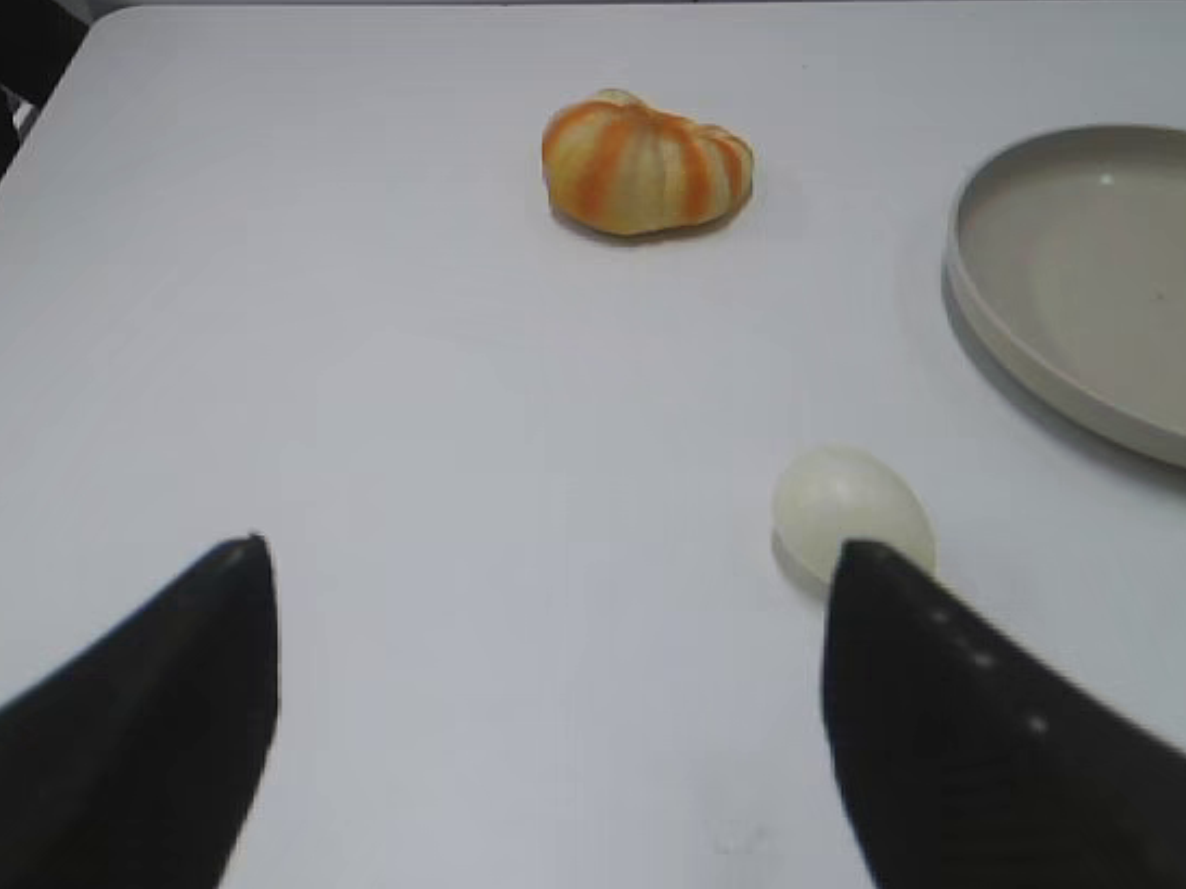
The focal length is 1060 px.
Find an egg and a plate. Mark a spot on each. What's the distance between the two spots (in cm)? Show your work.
Egg: pixel (846, 506), depth ≈ 37.0 cm
Plate: pixel (1070, 369), depth ≈ 45.5 cm
Offset in the image plane ≈ 12.7 cm
Depth offset = 45.5 - 37.0 = 8.5 cm
Total distance = √(offset in the image plane² + depth offset²) = √(12.7² + 8.5²) = 15.3 cm
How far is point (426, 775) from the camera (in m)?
0.345
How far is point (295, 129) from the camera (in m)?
0.615
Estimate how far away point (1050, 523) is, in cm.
39.4
